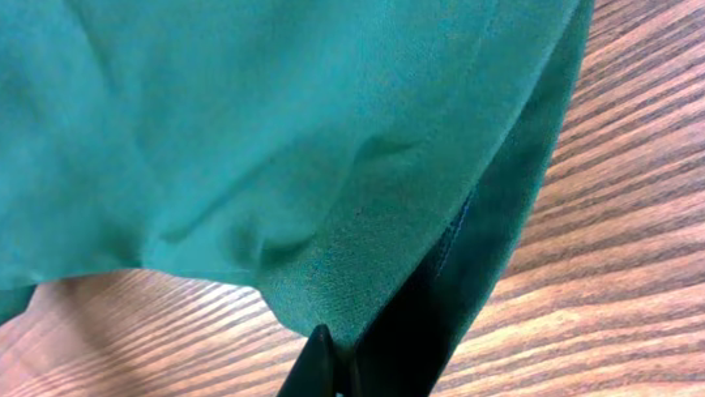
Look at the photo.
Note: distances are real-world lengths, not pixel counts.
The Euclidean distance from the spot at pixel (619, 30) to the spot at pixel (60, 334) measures forty centimetres.
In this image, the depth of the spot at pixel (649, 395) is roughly fourteen centimetres.
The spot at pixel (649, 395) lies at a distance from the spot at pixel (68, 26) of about twenty-seven centimetres.
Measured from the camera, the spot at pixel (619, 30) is twelve centimetres away.
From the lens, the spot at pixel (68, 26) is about nineteen centimetres away.
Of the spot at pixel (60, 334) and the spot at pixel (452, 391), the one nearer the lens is the spot at pixel (452, 391).
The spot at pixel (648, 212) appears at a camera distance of thirteen centimetres.
